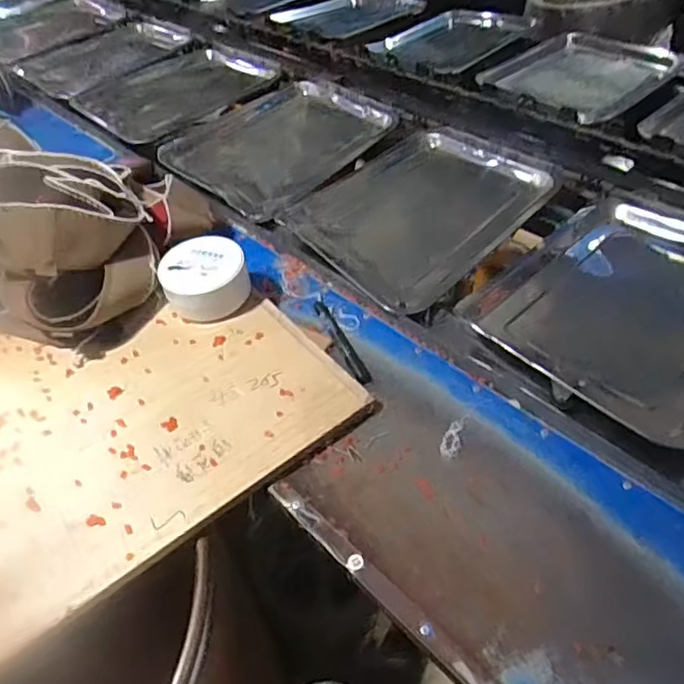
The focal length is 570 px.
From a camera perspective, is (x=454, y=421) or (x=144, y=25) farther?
(x=144, y=25)

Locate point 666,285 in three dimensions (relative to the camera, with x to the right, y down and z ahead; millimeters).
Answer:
(419, -73, 733)

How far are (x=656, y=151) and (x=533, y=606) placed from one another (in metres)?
0.740

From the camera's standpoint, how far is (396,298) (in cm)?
72.1

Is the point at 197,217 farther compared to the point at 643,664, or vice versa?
the point at 197,217

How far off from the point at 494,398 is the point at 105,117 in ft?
3.309

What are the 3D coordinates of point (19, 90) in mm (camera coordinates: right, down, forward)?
(-708, -553, 1243)

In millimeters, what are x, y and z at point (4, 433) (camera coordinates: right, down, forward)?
(-352, 96, 591)

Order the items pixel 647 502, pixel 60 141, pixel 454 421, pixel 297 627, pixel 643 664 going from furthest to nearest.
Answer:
pixel 60 141 > pixel 297 627 > pixel 454 421 > pixel 647 502 > pixel 643 664

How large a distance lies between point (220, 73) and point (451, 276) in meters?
0.827

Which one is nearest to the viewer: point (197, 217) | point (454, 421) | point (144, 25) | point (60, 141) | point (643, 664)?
point (643, 664)

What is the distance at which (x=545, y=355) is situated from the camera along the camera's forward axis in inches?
23.63

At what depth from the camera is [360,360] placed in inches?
26.17

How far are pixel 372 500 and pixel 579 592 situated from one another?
0.625ft

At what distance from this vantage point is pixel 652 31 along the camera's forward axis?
70.18 inches

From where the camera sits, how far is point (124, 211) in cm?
73.2

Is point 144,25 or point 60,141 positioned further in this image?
point 144,25

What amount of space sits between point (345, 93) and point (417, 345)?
24.80 inches

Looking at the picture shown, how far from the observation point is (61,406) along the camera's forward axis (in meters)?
0.613

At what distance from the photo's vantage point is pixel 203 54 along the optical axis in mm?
1312

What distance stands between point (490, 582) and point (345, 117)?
2.818ft

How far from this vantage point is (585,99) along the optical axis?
1.024 metres

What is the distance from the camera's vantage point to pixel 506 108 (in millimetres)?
1000
